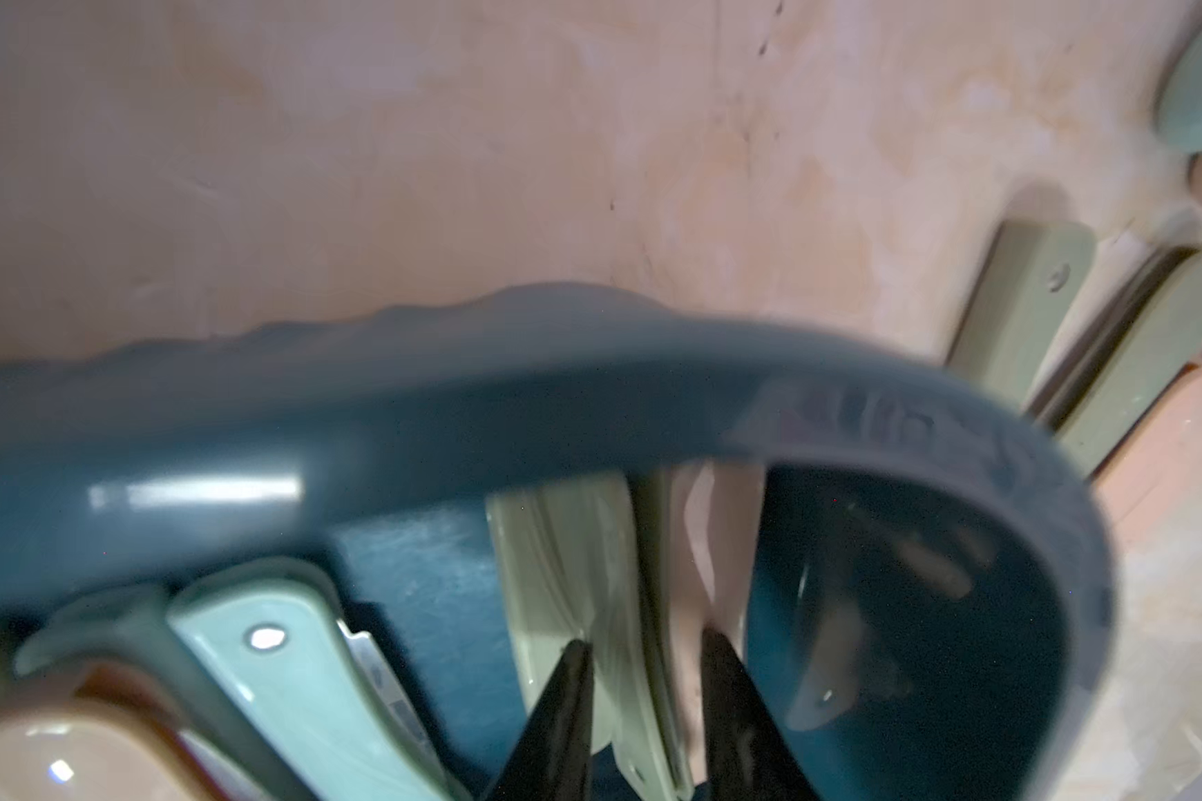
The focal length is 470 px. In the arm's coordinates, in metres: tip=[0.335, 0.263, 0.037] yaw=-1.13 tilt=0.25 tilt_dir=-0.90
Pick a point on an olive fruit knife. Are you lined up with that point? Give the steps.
Olive fruit knife: at (626, 573)
Spot straight below the gripper: (650, 667)
Error right in the picture ≈ -0.005 m
Error up in the picture ≈ 0.021 m
Picture right, in the arm's axes = (cos(yaw), sin(yaw)) = (cos(-1.13), sin(-1.13)) = (0.427, -0.904)
Picture up, in the arm's axes = (-sin(yaw), cos(yaw)) = (0.904, 0.427)
Move = error right · picture right + error up · picture up = -0.005 · (0.427, -0.904) + 0.021 · (0.904, 0.427) = (0.017, 0.013) m
Target = tip + move = (0.335, 0.263) + (0.017, 0.013) = (0.352, 0.276) m
Length of the move = √(0.017² + 0.013²) = 0.021 m
Lined up (within 0.02 m)? 0.021 ≥ 0.02, so no
